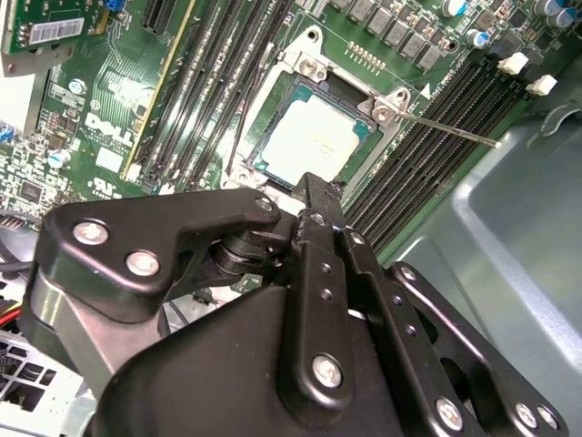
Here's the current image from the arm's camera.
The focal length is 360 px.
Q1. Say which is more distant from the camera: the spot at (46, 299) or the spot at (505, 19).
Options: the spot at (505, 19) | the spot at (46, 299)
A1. the spot at (505, 19)

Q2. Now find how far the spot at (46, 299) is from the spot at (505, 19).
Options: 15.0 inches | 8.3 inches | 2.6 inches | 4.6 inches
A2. 8.3 inches

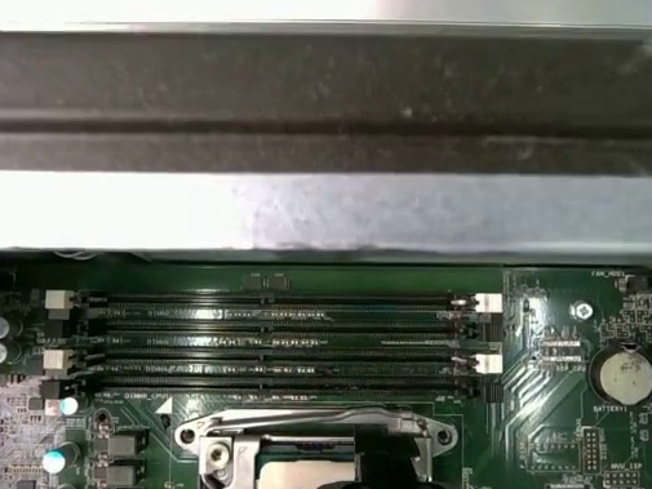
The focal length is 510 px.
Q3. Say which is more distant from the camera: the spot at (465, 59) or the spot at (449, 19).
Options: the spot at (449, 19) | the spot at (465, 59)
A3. the spot at (449, 19)

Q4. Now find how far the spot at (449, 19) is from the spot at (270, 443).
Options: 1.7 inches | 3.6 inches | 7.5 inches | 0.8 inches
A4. 7.5 inches

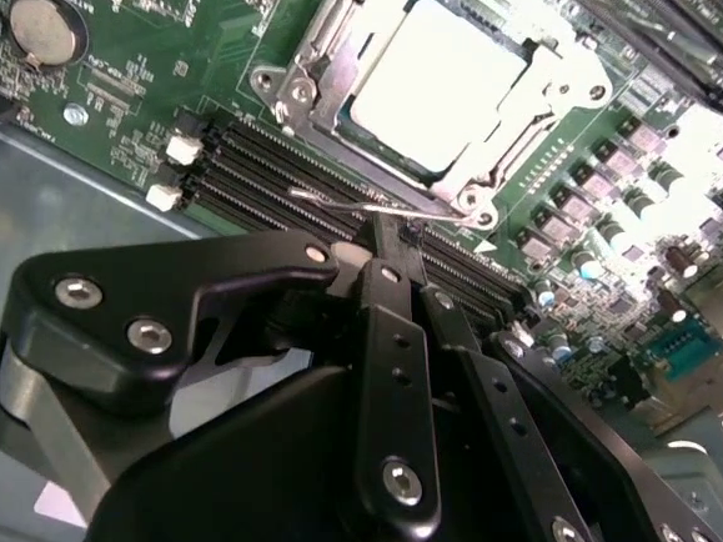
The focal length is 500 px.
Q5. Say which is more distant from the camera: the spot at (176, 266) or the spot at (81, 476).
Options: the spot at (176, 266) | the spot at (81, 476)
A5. the spot at (176, 266)

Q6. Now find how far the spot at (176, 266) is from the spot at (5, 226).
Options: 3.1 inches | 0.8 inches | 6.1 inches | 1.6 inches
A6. 6.1 inches

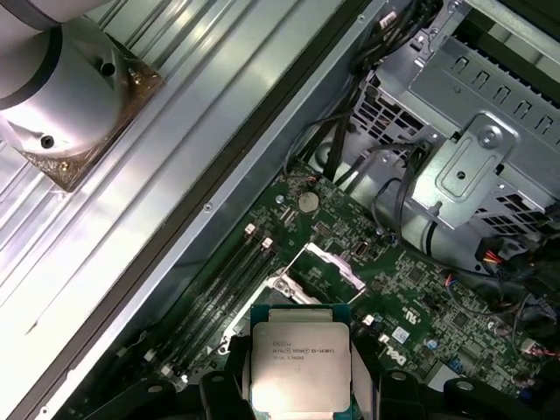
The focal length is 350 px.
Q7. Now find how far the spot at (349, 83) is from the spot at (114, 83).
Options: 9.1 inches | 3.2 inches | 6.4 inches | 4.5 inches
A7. 9.1 inches

